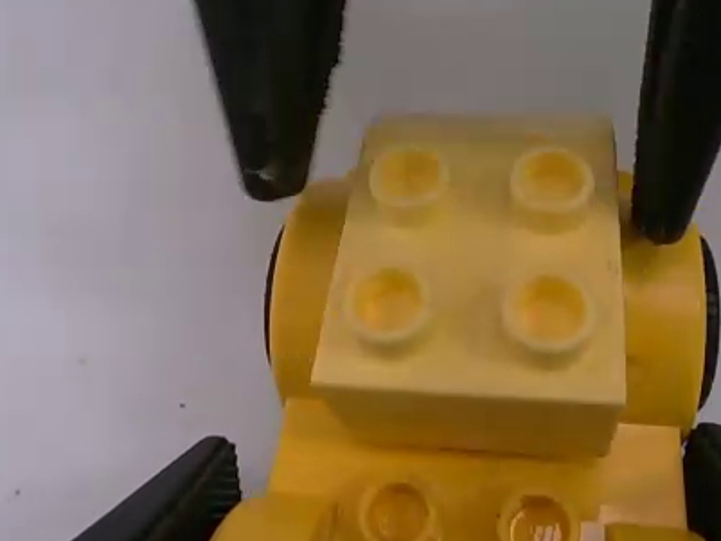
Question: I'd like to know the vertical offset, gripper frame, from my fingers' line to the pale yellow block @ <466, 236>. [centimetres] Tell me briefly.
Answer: 3.5 centimetres up.

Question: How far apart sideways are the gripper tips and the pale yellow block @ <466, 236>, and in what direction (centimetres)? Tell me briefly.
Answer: 0.1 centimetres right, more or less.

